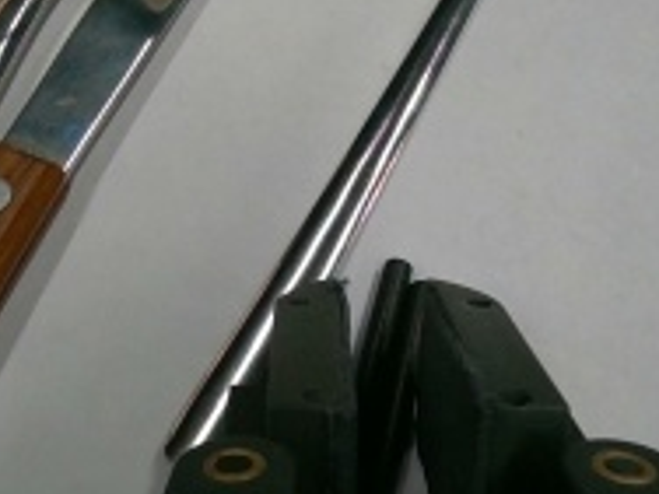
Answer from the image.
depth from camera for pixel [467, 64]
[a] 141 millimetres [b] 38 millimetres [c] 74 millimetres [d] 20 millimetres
[a] 141 millimetres
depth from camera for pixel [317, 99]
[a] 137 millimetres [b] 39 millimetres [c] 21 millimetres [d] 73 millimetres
[a] 137 millimetres
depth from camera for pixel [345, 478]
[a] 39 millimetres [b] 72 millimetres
[b] 72 millimetres
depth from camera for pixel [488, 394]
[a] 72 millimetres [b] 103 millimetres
[a] 72 millimetres
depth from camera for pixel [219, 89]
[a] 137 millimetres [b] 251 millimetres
[a] 137 millimetres
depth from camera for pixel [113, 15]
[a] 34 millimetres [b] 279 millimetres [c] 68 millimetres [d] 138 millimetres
[d] 138 millimetres
